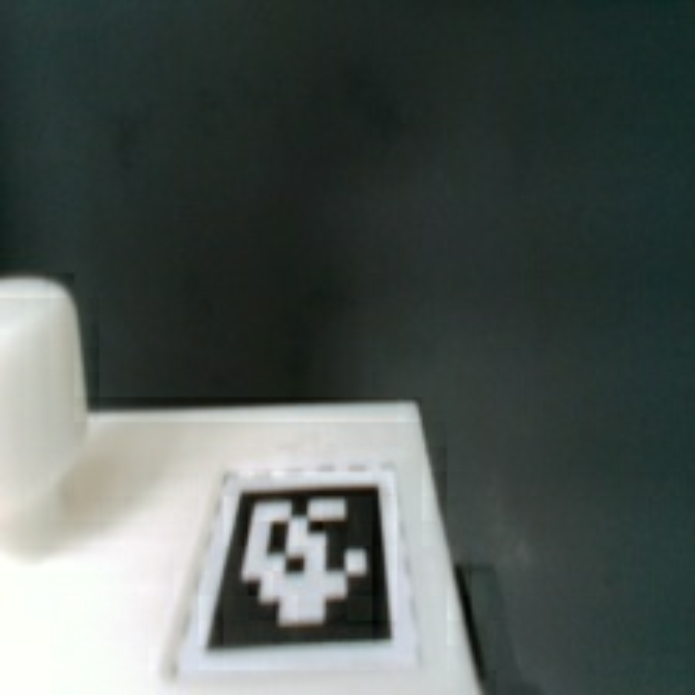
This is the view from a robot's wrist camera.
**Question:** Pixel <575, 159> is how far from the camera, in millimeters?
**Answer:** 132 millimeters

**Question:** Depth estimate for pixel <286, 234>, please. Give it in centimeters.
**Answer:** 13.2 centimeters

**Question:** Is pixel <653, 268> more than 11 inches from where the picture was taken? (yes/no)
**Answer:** No

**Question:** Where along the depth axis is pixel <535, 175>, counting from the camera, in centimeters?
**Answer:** 13.3 centimeters

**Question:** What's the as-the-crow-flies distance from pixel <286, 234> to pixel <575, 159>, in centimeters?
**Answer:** 7.8 centimeters

